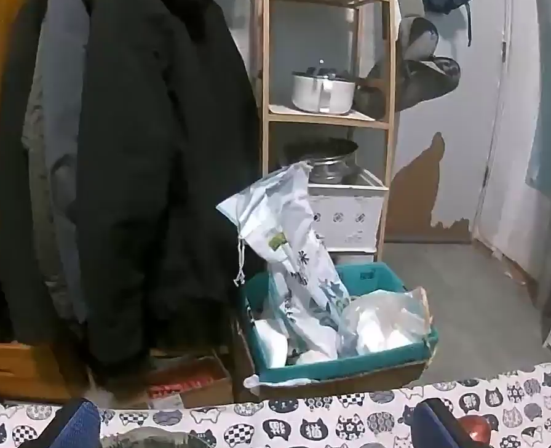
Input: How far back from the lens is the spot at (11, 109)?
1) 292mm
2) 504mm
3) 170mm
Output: 2
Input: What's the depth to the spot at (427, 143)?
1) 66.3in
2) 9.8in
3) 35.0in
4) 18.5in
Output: 1
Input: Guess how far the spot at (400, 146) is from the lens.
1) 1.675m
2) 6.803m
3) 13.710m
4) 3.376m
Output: 1
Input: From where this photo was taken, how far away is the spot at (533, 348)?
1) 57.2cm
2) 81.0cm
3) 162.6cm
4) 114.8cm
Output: 4
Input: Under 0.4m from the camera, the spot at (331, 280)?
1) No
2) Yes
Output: 1
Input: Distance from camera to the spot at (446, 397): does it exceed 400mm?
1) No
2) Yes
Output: 2
